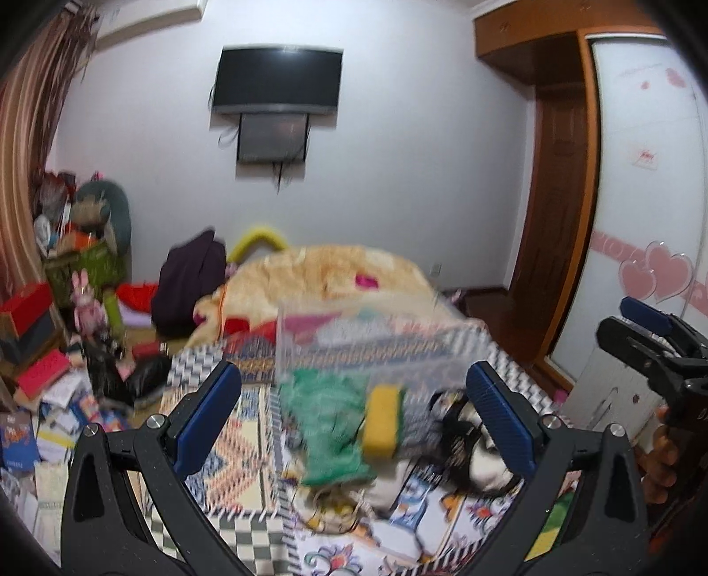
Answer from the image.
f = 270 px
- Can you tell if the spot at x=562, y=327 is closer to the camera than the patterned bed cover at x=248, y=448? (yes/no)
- No.
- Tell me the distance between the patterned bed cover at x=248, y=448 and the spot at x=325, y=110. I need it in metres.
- 1.590 metres.
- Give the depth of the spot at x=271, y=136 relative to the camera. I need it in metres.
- 1.289 metres.
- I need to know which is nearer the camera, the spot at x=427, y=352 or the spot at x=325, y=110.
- The spot at x=427, y=352.
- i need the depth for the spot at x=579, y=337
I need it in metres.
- 1.055 metres.
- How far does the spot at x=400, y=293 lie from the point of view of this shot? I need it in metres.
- 0.889 metres.
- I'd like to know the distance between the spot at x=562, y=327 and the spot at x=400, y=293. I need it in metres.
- 1.068 metres.
